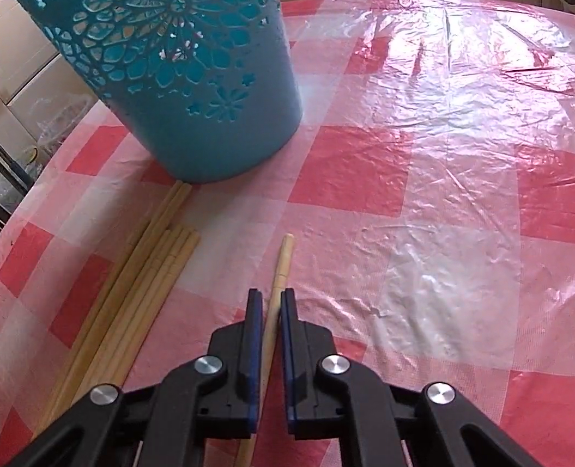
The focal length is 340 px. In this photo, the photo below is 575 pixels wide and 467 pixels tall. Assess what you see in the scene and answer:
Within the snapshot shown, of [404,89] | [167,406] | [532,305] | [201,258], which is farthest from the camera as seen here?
[404,89]

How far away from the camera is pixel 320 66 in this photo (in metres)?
0.23

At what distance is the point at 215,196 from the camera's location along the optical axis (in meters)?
0.18

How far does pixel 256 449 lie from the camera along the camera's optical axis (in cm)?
10.3

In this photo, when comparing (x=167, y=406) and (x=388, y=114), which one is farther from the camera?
(x=388, y=114)

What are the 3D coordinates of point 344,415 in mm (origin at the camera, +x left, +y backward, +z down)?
(-13, -69, 42)

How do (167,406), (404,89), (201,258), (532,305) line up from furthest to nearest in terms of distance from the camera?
(404,89) > (201,258) > (532,305) > (167,406)

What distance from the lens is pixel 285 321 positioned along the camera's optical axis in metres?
0.11

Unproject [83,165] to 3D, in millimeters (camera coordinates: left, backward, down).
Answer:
(175, -245, -57)

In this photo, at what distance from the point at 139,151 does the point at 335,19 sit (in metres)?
0.21

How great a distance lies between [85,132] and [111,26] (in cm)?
21.9

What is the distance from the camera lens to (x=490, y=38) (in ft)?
0.64

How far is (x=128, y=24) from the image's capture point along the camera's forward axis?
99mm

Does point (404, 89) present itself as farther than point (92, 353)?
Yes

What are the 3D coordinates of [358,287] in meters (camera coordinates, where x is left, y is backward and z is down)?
(-0.028, -0.129, 0.021)

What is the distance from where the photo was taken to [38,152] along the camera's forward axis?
770 millimetres

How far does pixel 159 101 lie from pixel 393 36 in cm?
19.8

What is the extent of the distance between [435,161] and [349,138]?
5.0 cm

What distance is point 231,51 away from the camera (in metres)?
0.13

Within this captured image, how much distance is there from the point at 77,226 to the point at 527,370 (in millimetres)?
264

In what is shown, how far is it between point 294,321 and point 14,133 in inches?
47.63

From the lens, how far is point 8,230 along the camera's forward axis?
22.7cm

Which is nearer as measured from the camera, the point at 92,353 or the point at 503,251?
the point at 503,251
